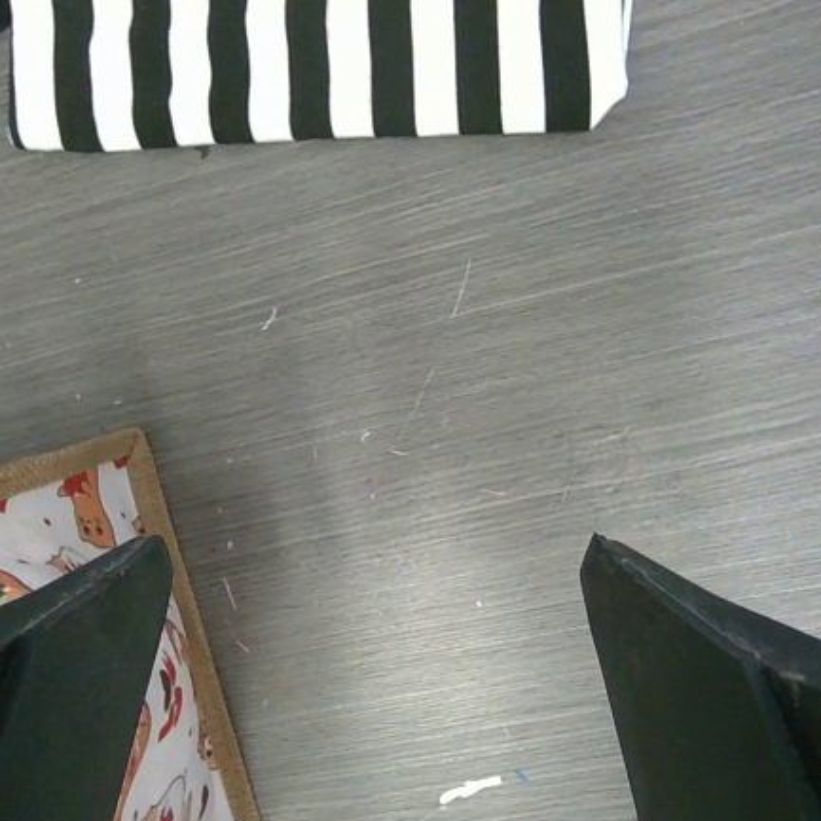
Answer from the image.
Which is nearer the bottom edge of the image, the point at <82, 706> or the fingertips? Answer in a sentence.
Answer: The point at <82, 706> is closer to the bottom edge than the fingertips.
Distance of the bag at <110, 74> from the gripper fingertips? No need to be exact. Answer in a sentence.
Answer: From the end effector fingertips to the bag at <110, 74> it is 31 cm.
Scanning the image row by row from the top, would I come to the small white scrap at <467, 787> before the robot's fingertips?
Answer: No.
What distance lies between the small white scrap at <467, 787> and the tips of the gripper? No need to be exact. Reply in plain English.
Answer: Distance from the fingertips to the small white scrap at <467, 787>: 26 cm.
